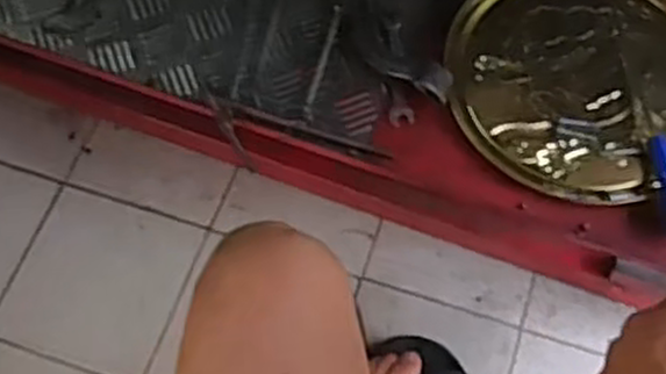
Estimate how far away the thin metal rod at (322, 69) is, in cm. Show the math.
Endpoints: (338, 5), (305, 121)
Real size ≈ 11.6 cm
Size in pixels = √((338 - 305)² + (121 - 5)²) = 121 px
Focal length ≈ 900 px
Distance from the camera = focal length × real size / size in pixels = 900 × 11.6 / 121 = 86.3 cm
